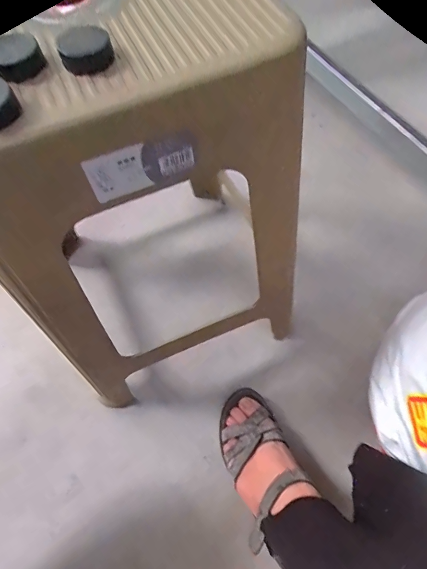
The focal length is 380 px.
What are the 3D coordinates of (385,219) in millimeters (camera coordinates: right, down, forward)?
(257, -96, 564)

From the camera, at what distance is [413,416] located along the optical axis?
0.368 m

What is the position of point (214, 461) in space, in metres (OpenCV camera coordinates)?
(0.001, 0.268, 0.572)

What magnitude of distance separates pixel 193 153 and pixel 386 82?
76.0cm

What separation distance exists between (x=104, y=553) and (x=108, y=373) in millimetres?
256

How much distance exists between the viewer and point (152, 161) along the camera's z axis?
0.257 metres

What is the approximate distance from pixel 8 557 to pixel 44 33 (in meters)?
0.652

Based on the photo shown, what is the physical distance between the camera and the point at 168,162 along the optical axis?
0.864ft

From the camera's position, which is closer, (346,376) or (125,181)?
(125,181)

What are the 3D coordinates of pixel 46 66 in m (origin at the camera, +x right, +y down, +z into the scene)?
(-0.099, -0.130, 0.225)

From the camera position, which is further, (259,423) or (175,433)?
(175,433)

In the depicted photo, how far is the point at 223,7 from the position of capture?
0.264m

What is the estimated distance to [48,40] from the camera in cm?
24.5

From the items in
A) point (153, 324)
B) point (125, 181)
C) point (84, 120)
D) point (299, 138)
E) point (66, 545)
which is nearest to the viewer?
point (84, 120)

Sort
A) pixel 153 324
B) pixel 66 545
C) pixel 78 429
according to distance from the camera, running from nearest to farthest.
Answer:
pixel 66 545 < pixel 78 429 < pixel 153 324

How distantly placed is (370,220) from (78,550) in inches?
25.18

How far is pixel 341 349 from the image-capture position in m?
0.620

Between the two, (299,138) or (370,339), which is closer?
(299,138)

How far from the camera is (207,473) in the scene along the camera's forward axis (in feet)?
1.854

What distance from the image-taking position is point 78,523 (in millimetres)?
558

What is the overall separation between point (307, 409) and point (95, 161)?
0.537 metres

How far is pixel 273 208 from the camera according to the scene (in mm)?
371

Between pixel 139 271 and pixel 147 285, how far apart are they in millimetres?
34
